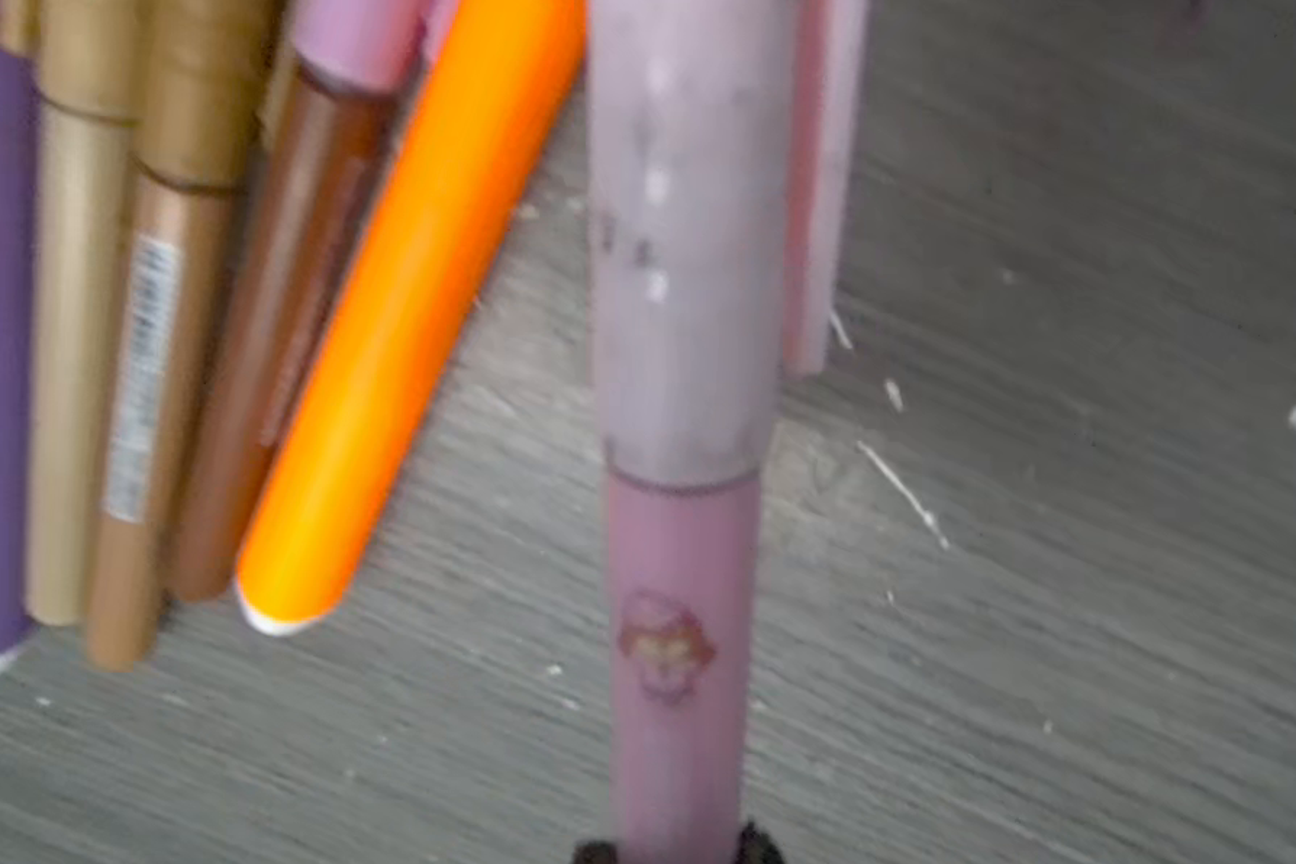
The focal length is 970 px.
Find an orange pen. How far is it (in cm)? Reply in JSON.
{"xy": [509, 61], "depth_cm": 11.1}
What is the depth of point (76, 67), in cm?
11.8
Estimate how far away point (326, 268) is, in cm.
12.7
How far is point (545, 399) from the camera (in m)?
0.14
